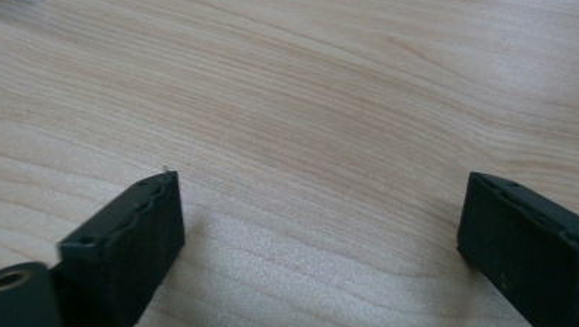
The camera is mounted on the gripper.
For this image, determine the depth of the spot at column 413, row 64. I need it in millimeters. Format: JSON
=> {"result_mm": 134}
How far apart are the spot at column 163, row 229 and the spot at column 255, row 256 in real space, point to point? I need it in millimeters. Format: JSON
=> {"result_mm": 31}
Camera distance of the spot at column 163, row 229? I need it in millimeters. Format: JSON
=> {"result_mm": 77}
